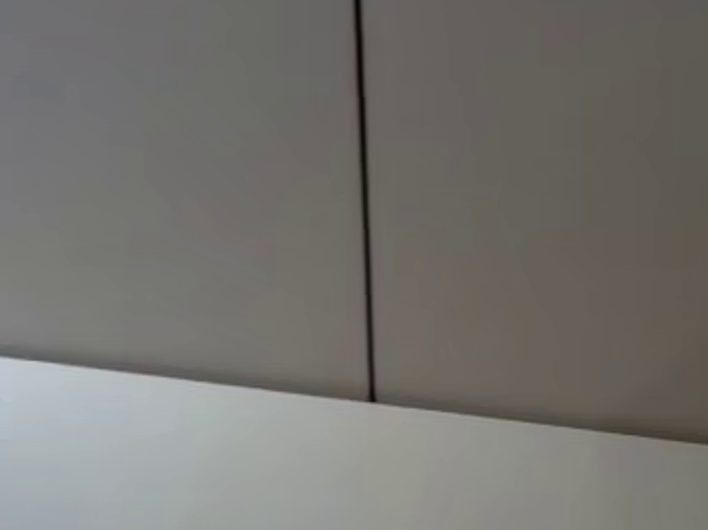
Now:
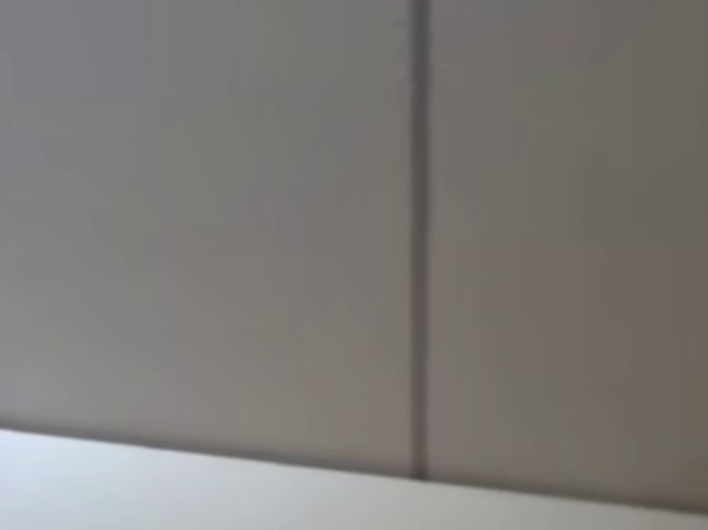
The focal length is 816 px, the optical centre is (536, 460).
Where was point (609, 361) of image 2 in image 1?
[567, 281]
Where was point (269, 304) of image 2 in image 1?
[207, 216]
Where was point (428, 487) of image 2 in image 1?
[378, 409]
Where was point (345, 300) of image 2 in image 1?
[288, 213]
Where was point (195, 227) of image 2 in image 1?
[122, 132]
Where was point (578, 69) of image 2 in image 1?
out of view
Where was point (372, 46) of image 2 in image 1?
out of view
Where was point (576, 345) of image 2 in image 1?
[532, 263]
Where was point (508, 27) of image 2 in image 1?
out of view
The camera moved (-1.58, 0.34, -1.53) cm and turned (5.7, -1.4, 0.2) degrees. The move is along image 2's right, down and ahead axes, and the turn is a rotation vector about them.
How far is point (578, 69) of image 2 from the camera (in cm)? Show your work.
In image 1: out of view, so can't triangulate
Depth by eye ≈ 42.8 cm
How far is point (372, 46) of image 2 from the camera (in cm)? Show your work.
In image 1: out of view, so can't triangulate
Depth by eye ≈ 43.5 cm
